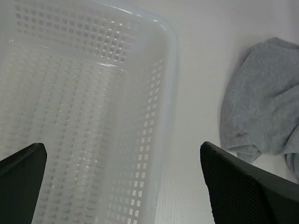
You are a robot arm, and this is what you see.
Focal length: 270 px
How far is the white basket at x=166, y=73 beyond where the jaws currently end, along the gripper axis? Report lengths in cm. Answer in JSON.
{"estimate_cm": 16.4}
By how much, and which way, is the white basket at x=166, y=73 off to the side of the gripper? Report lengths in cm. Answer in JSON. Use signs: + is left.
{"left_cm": -5.5}
